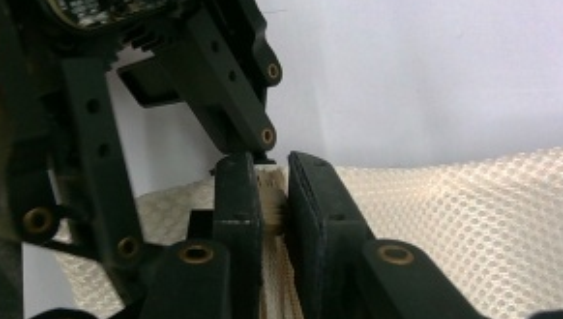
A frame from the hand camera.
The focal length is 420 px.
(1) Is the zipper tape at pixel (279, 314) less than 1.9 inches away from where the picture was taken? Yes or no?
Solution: no
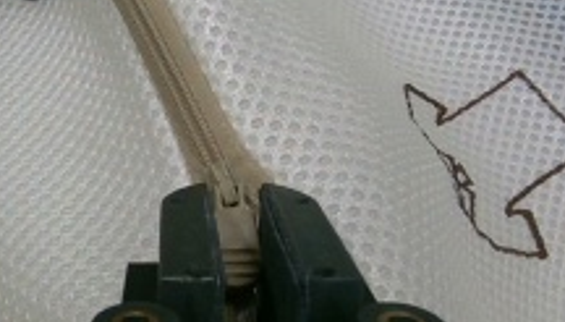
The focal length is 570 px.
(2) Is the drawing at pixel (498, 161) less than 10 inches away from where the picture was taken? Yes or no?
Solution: yes
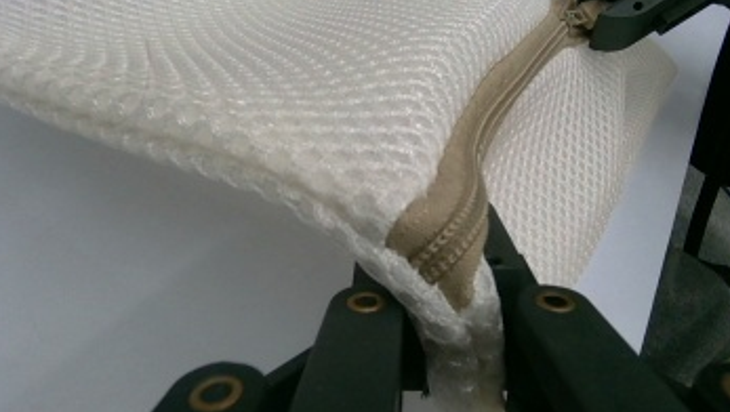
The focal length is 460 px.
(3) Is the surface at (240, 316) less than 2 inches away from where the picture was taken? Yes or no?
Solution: no
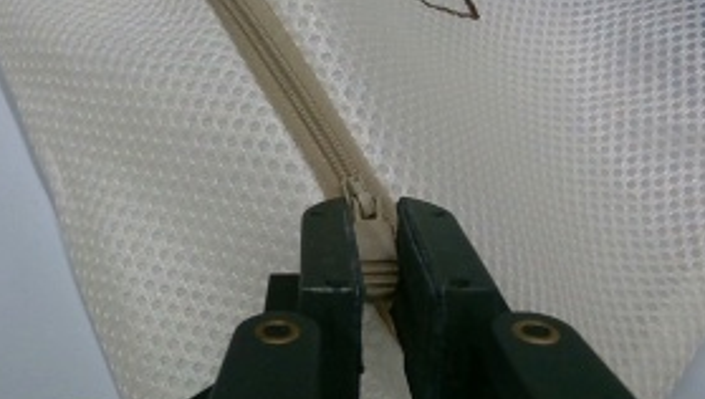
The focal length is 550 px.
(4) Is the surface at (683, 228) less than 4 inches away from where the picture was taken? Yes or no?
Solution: no
